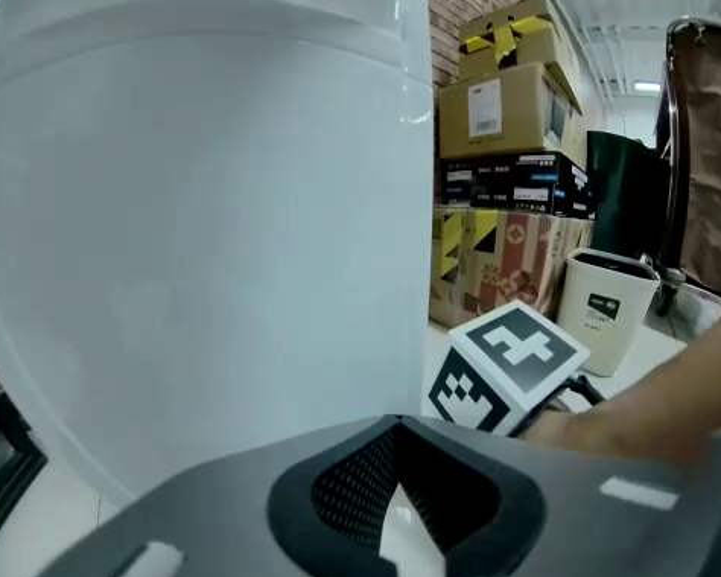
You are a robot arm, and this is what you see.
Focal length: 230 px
point (554, 302) depth from viewpoint	0.405 metres
point (429, 154) z distance from camera	0.151 metres
point (438, 334) vs point (475, 468) nearer	Point (475, 468)
point (505, 163) z-depth	0.486 metres
camera depth of point (469, 227)	0.442 metres
distance from camera to point (341, 506)	0.060 metres
measured distance point (429, 154) to point (341, 506)	0.203 metres
